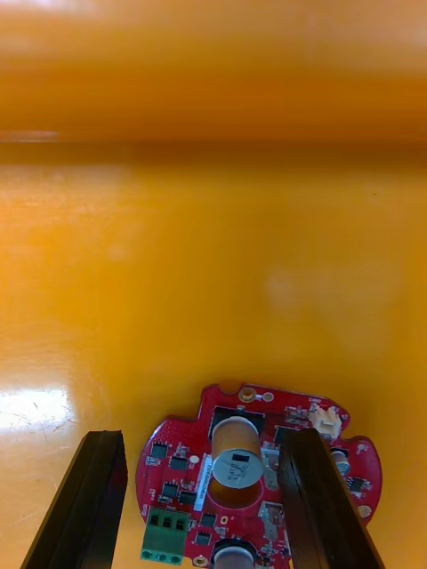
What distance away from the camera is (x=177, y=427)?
0.123m

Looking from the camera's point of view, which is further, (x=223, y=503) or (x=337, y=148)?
(x=223, y=503)

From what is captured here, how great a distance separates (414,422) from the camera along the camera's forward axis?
14.3 cm

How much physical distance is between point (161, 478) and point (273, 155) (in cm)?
12.0

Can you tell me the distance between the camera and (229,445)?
10.7 cm

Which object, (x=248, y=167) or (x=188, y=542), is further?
(x=188, y=542)

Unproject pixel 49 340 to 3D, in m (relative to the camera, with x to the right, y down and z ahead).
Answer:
(-0.049, 0.021, 0.110)

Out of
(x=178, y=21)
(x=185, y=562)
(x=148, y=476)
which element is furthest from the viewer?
(x=185, y=562)

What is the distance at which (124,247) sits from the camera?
4.05 inches

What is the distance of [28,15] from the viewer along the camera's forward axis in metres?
0.082

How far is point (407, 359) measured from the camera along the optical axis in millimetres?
131

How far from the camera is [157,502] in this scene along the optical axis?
0.133 m

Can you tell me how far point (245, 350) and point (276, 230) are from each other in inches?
1.67

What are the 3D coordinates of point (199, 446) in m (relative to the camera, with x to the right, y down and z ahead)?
(-0.002, 0.061, 0.125)

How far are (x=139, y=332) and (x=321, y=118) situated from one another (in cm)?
8.4

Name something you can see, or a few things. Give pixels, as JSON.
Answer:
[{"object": "circuit board", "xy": [257, 480]}]

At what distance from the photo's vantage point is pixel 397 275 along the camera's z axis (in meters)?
0.118

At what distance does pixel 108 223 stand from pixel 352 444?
11.3 cm
